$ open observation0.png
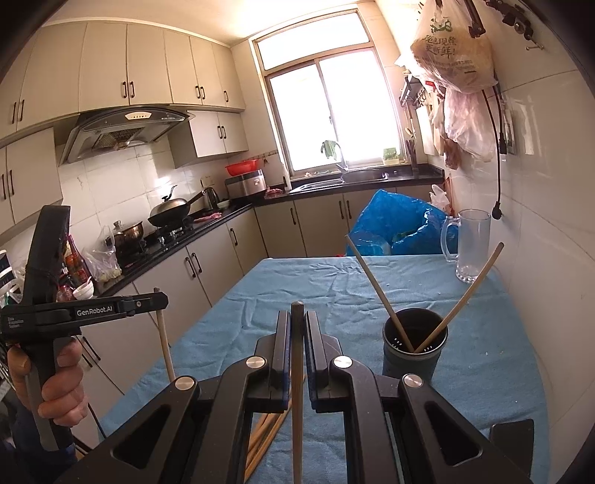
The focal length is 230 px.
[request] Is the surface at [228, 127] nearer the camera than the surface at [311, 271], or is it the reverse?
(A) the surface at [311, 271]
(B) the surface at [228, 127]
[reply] A
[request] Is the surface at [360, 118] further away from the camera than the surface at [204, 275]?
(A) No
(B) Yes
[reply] B
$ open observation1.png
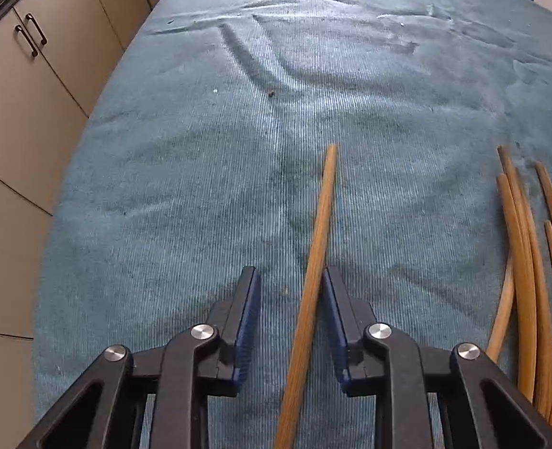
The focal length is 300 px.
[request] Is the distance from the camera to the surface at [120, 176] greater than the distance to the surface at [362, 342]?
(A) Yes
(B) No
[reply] A
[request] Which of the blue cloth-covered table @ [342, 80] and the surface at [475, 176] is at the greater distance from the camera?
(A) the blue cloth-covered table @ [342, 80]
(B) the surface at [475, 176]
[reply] A
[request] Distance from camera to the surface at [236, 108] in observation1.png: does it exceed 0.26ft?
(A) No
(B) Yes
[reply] B
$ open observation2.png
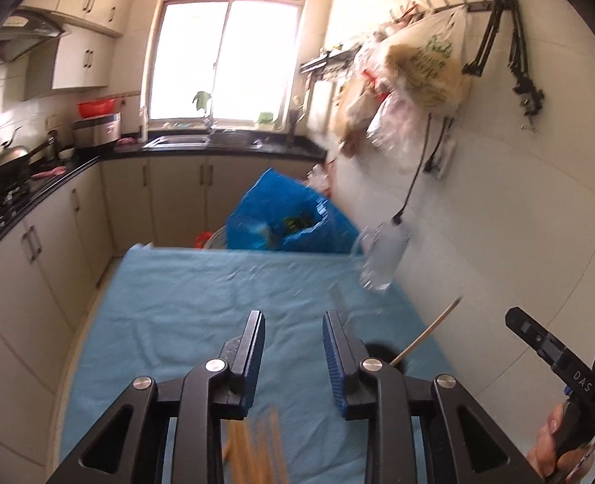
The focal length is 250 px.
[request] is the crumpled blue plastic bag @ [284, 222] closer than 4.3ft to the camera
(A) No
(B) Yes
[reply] B
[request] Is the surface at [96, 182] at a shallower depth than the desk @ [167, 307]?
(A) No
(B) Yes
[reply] A
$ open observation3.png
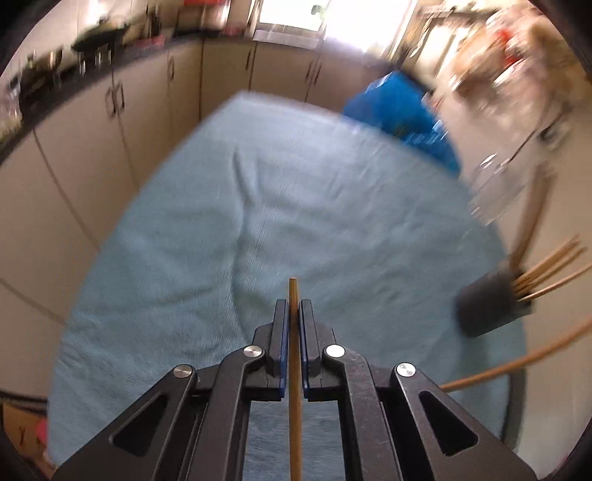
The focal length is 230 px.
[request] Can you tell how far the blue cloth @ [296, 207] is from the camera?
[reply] 1ft
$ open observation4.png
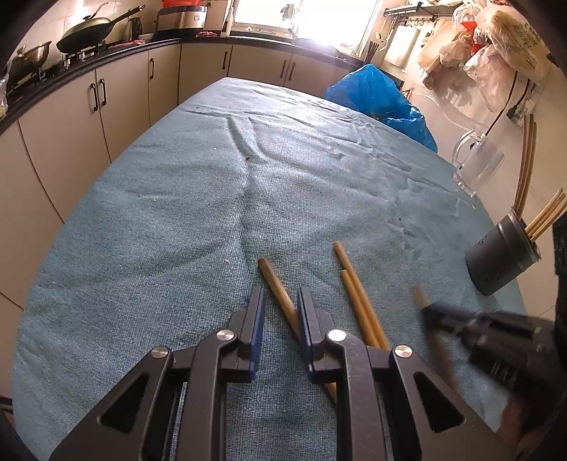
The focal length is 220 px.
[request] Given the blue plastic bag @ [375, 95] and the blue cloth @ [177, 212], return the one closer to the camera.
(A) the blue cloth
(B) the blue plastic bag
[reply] A
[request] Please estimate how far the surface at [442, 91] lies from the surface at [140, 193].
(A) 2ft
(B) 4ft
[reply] B
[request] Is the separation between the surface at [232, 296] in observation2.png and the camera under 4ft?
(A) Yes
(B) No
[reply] A
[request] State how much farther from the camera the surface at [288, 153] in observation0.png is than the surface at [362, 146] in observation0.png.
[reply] 1ft
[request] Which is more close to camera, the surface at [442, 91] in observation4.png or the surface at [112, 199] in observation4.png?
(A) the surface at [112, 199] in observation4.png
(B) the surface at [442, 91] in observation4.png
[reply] A
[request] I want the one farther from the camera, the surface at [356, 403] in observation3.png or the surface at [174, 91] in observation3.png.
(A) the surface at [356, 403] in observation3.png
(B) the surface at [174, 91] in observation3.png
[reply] B
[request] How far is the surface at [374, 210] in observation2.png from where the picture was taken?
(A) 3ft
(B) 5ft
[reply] A
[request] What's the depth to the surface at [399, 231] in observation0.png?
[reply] 3ft
